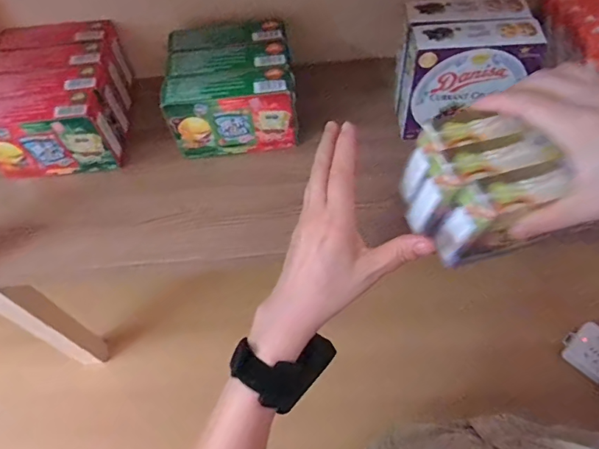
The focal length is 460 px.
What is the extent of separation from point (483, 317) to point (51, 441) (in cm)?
72.1

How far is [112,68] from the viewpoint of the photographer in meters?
0.56

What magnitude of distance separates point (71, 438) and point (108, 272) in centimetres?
40.7

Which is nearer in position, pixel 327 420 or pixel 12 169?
pixel 12 169

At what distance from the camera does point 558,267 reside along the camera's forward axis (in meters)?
0.79

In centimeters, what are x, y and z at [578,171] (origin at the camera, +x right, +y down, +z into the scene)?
(18.4, -3.5, 30.4)

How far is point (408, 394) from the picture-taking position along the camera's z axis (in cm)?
75.8

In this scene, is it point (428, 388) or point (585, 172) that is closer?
point (585, 172)

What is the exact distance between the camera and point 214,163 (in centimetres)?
55.9

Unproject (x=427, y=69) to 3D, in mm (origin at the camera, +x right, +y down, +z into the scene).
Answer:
(131, -158, 469)

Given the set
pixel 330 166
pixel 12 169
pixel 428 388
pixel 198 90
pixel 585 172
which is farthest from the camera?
pixel 428 388

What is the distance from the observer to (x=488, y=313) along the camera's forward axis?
77.2 centimetres

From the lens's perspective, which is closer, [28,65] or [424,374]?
[28,65]

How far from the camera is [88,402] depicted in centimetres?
74.1

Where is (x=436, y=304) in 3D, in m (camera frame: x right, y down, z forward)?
(0.229, 0.133, 0.769)

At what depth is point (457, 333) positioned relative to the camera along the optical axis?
2.492 ft

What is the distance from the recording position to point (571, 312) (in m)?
0.79

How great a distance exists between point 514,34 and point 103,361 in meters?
0.74

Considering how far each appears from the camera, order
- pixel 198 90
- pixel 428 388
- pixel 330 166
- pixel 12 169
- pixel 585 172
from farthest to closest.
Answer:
pixel 428 388 > pixel 12 169 > pixel 198 90 > pixel 330 166 > pixel 585 172

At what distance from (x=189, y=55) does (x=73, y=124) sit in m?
0.15

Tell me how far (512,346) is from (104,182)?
664mm

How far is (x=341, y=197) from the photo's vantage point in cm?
34.5

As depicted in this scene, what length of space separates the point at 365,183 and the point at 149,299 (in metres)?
0.43
